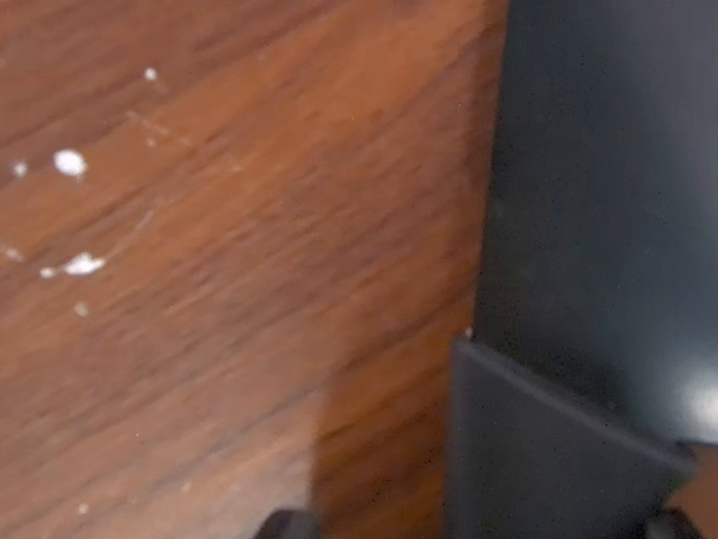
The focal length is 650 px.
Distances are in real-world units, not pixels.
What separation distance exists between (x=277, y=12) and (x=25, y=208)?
5.1 cm

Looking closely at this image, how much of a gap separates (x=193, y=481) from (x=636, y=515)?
0.223ft

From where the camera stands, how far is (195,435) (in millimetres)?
113

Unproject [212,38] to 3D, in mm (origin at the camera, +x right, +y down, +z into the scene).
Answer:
(-23, -35, 103)

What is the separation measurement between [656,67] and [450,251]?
1.61 inches

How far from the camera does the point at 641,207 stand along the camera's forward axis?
9.3 centimetres

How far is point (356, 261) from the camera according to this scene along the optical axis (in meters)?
0.104

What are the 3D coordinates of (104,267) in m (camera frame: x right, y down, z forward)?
(-0.040, -0.001, 0.112)

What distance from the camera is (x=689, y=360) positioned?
9.4 centimetres

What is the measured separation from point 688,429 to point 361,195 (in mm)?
59

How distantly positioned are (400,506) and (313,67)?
65mm

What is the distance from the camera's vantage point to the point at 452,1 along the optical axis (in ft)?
0.311

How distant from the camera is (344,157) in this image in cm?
10.2

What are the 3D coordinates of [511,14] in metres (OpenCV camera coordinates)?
(0.023, -0.036, 0.092)

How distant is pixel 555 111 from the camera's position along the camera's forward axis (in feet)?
0.306

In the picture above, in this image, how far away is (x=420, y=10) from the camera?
3.78 inches

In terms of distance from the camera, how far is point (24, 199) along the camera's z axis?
0.113m

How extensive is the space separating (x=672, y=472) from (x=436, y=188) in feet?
0.162
